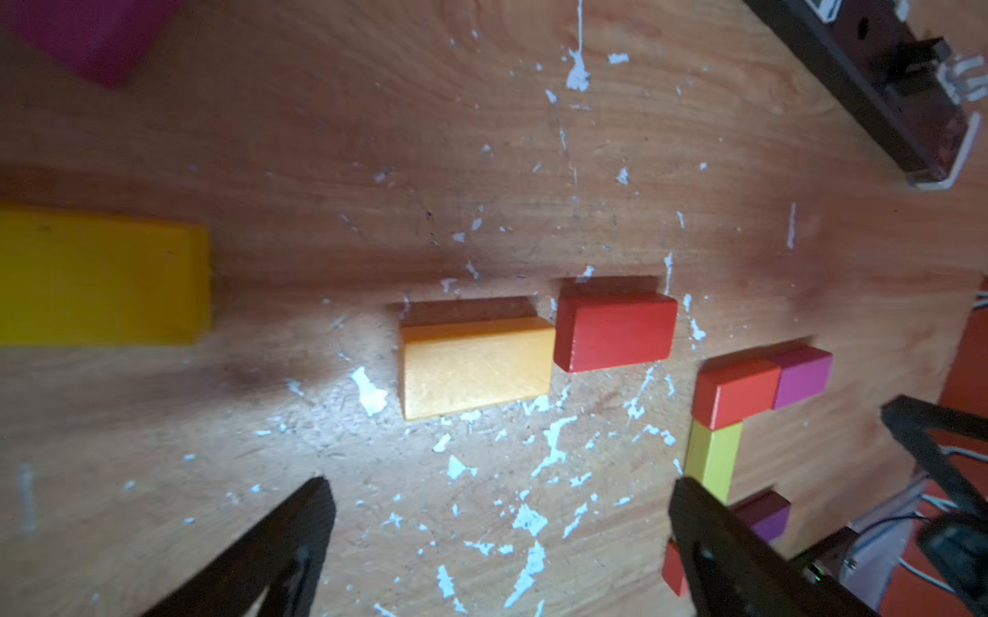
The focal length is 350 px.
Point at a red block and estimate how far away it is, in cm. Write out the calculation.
Location: (616, 332)
Edge pixels: (614, 296), (617, 366)
Span in pixels = √((617 − 614)² + (366 − 296)²) = 70 px
Actual span ≈ 3.1 cm
Depth = focal length × actual span / span in pixels = 350 × 3.1 / 70 = 15.5 cm
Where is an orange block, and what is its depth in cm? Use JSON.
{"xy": [476, 365], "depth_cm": 12.8}
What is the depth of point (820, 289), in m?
0.243
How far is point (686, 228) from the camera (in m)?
0.177
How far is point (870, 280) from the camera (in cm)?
26.9
